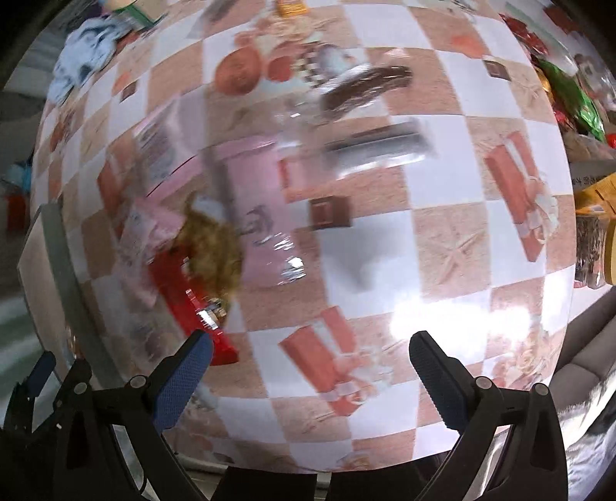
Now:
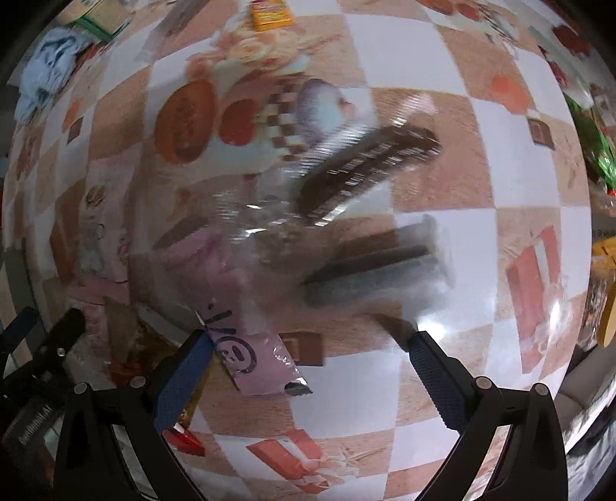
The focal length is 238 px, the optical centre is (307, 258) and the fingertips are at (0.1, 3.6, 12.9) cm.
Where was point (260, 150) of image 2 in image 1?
[296, 84]
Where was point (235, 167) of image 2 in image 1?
[280, 94]
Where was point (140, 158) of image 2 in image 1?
[203, 96]
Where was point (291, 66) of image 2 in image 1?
[310, 38]
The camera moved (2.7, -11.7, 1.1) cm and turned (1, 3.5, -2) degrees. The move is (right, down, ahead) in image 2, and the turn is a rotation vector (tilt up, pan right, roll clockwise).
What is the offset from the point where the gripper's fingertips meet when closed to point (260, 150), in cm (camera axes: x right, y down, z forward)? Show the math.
Match in image 1: (296, 84)
Lens distortion: too large to triangulate
Depth by eye ≈ 11.1 cm
Right of the camera ≈ -2.4 cm
Down from the camera ≈ -5.5 cm
Offset = (right, down, depth) - fingertips = (-2.4, -5.5, 11.1) - (0.1, 3.6, 12.9) = (-2.5, -9.1, -1.8) cm
Between the fingers? no
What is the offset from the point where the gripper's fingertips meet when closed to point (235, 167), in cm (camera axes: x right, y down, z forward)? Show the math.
Match in image 1: (280, 94)
Lens distortion: too large to triangulate
Depth by eye ≈ 11.3 cm
Right of the camera ≈ -3.7 cm
Down from the camera ≈ -4.7 cm
Offset = (right, down, depth) - fingertips = (-3.7, -4.7, 11.3) - (0.1, 3.6, 12.9) = (-3.8, -8.3, -1.6) cm
Between the fingers? no
